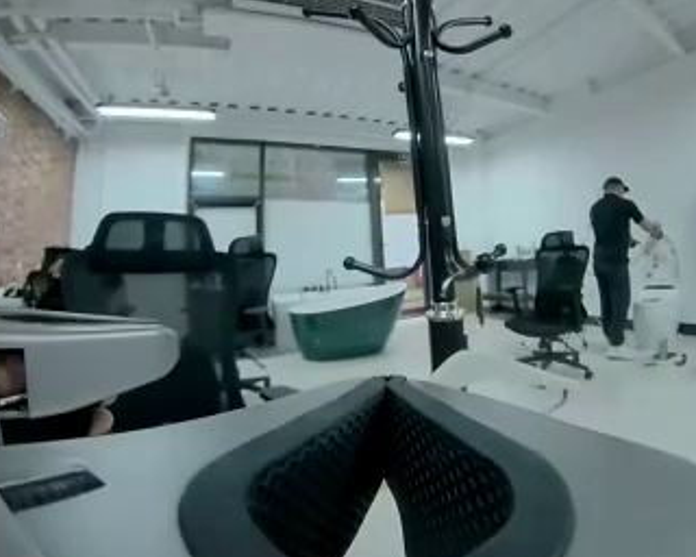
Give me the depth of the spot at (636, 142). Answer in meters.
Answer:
It's 3.036m away.
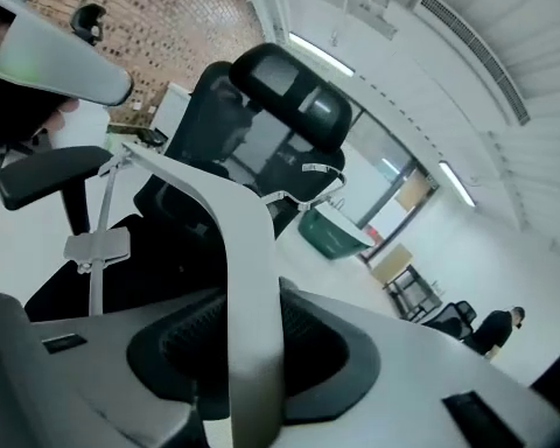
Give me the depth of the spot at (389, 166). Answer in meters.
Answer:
It's 4.467m away.
